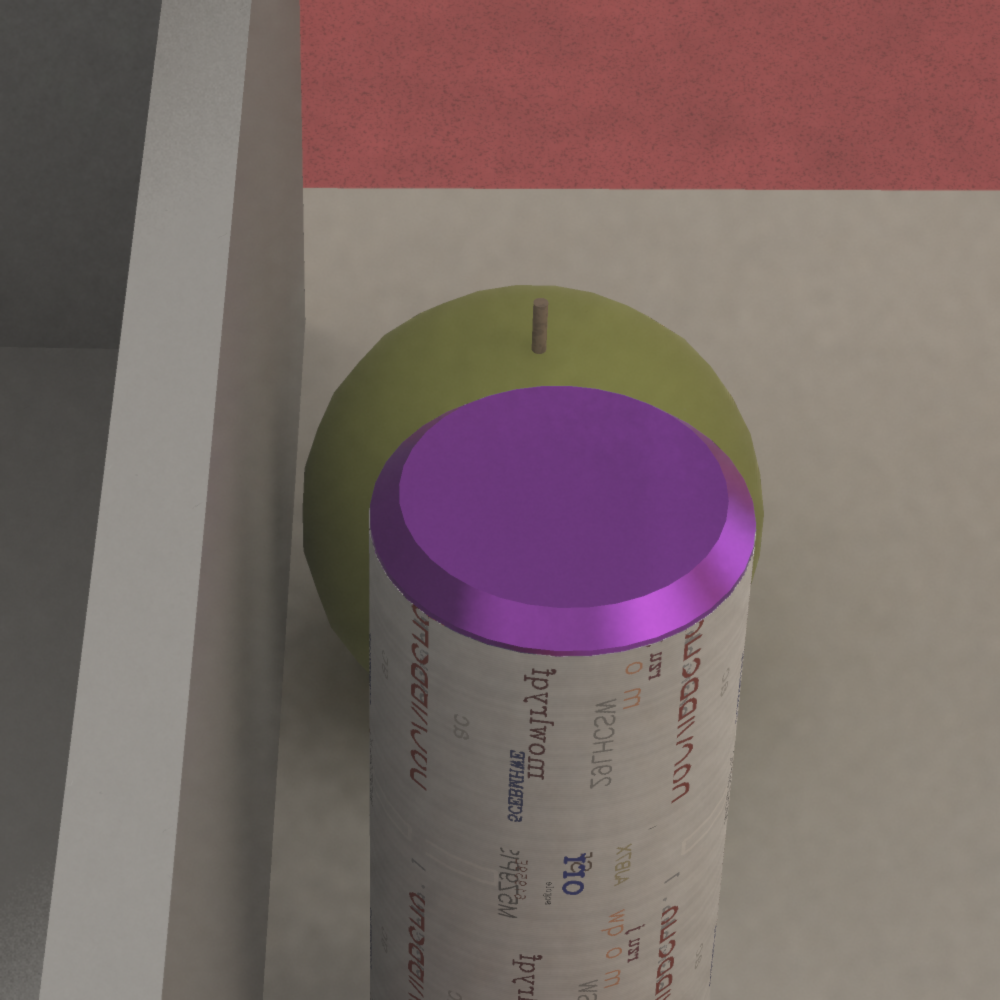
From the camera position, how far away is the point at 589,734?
0.471 metres

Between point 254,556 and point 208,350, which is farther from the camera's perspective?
point 254,556

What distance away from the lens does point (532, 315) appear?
1.968 ft

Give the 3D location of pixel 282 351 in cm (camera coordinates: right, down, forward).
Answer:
(-3.8, -2.6, 61.4)

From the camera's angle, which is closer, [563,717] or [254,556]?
[563,717]

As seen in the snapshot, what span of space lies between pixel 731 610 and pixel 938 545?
202mm

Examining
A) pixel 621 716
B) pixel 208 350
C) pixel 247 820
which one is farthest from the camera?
pixel 247 820

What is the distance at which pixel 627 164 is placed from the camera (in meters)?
1.897

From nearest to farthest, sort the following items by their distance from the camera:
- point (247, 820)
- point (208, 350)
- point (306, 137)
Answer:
point (208, 350), point (247, 820), point (306, 137)

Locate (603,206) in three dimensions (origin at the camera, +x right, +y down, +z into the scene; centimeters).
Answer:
(2.2, -6.2, 74.4)

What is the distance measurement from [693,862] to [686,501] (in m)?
0.058

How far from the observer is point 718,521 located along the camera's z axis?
474 mm

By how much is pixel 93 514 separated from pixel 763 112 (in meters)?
1.308

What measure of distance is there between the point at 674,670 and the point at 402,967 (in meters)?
0.079

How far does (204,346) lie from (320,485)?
15.9cm

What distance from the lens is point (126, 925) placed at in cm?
37.2

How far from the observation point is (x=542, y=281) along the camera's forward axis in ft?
2.376

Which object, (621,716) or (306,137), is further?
(306,137)

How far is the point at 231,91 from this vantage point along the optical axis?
1.585 ft

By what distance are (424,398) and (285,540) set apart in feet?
0.202

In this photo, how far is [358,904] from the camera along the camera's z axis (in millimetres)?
598

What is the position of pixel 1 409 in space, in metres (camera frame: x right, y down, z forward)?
(-0.098, -0.018, 0.686)

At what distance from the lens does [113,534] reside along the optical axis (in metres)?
0.417
